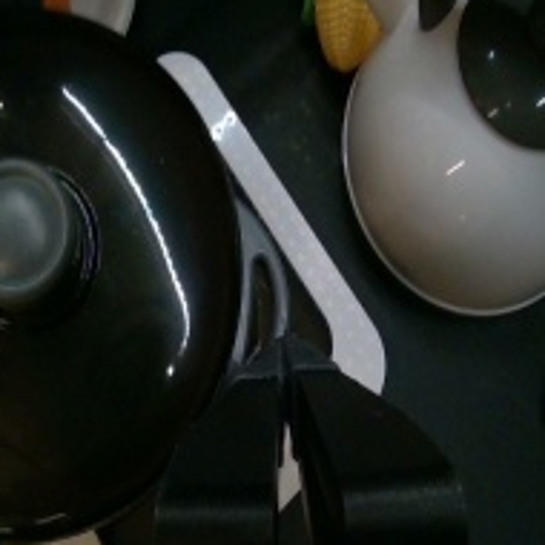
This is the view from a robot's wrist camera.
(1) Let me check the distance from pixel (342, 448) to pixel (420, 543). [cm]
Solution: 1.8
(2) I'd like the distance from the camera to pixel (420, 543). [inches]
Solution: 2.8
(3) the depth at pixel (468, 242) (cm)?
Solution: 17.6
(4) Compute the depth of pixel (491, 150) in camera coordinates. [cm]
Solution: 16.5
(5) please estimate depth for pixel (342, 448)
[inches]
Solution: 3.3
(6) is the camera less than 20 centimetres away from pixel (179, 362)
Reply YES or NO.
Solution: YES
